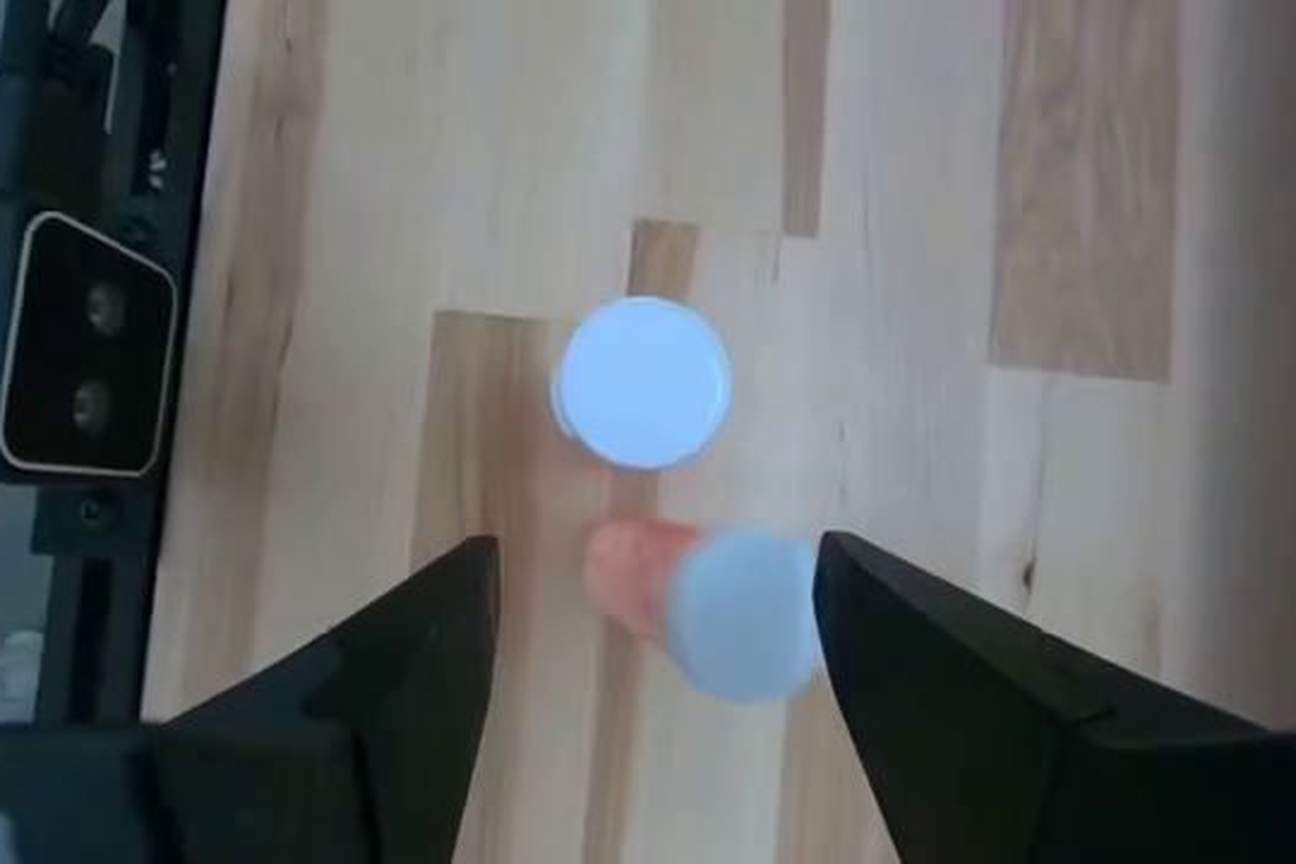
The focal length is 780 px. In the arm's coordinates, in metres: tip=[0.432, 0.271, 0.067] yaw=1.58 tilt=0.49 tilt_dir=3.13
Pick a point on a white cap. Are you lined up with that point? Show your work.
White cap: pixel (642, 375)
Spot straight below the gripper: (660, 567)
Gap right in the picture: about -0.002 m
Gap up in the picture: about 0.029 m
Picture right, in the arm's axes = (cos(yaw), sin(yaw)) = (cos(1.58), sin(1.58)) = (-0.009, 1.000)
Picture up, in the arm's axes = (-sin(yaw), cos(yaw)) = (-1.000, -0.009)
Move = gap right * picture right + gap up * picture up = -0.002 * (-0.009, 1.000) + 0.029 * (-1.000, -0.009) = (-0.029, -0.002) m
New position = tip + move = (0.432, 0.271) + (-0.029, -0.002) = (0.403, 0.269) m
Distance to move = sqrt((-0.029)^2 + (-0.002)^2) = 0.029 m
Lined up (within 0.02 m)? 0.029 >= 0.02, so no
